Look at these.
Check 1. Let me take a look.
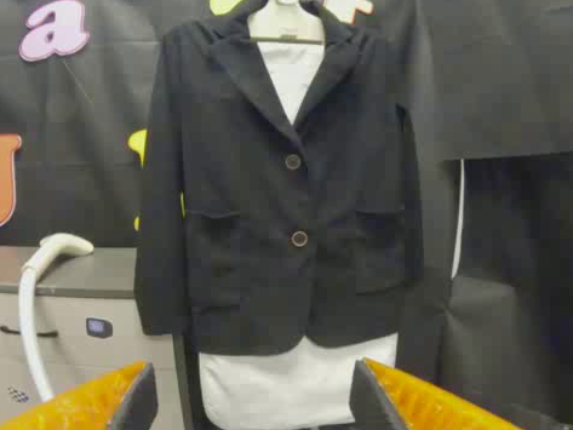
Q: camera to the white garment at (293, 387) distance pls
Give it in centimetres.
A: Roughly 57.1 centimeters.
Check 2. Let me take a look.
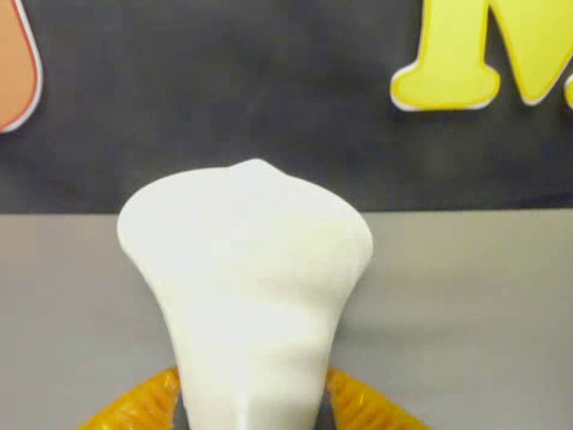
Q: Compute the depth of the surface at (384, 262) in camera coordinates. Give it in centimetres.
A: Roughly 19.0 centimeters.
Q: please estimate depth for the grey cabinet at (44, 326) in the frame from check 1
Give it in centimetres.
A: Roughly 51.2 centimeters.
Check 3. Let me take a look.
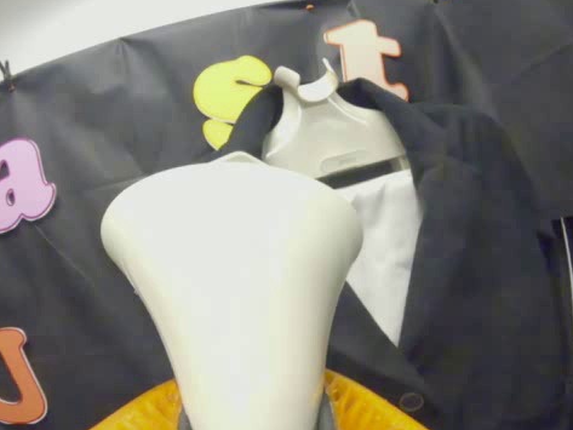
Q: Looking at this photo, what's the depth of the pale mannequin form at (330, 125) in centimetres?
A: Roughly 36.6 centimeters.
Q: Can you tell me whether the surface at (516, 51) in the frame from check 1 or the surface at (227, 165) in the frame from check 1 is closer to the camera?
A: The surface at (227, 165) in the frame from check 1.
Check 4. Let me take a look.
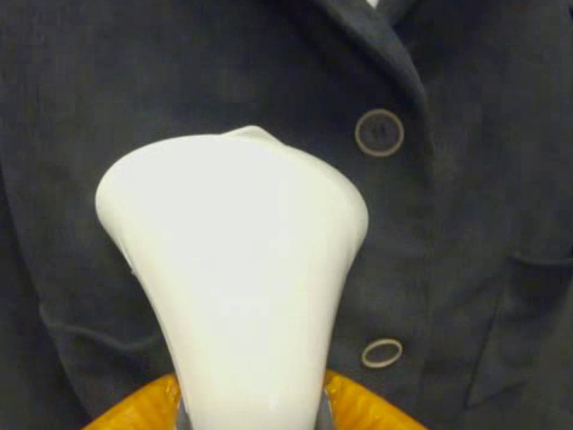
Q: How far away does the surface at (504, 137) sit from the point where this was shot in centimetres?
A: Roughly 17.7 centimeters.
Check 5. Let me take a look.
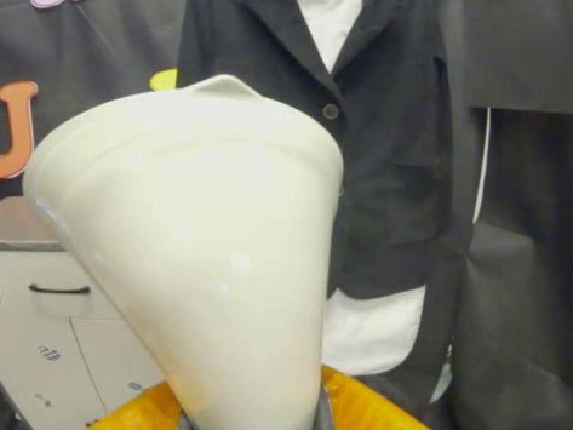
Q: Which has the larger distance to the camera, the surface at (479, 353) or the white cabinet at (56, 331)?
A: The surface at (479, 353).
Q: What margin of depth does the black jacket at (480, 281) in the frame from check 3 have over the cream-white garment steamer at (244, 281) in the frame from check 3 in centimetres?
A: Roughly 19.2 centimeters.
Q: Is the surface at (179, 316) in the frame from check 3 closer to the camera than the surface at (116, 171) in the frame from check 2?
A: Yes.
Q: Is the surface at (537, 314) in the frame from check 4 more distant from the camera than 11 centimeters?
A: Yes.
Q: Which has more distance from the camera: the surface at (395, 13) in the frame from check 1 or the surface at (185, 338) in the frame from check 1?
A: The surface at (395, 13) in the frame from check 1.
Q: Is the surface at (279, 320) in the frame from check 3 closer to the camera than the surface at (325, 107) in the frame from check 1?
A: Yes.
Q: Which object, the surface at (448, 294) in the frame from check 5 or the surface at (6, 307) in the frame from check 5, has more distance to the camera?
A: The surface at (448, 294) in the frame from check 5.
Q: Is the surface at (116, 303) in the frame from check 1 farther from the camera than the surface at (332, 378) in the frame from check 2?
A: Yes.
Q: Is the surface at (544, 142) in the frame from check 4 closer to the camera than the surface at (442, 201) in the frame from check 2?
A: Yes.
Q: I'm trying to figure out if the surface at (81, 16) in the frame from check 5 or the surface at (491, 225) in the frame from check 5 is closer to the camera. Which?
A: The surface at (81, 16) in the frame from check 5.
